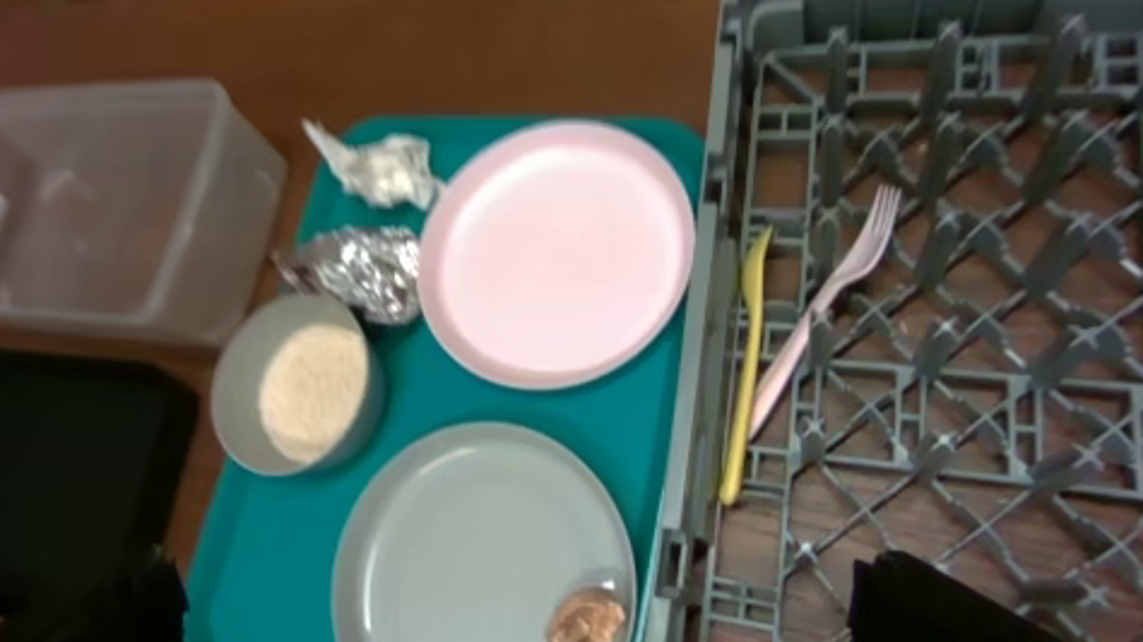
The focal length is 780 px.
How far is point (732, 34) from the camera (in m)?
0.435
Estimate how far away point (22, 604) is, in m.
0.574
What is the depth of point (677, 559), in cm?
35.7
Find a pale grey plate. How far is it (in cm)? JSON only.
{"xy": [487, 525], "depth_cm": 47.2}
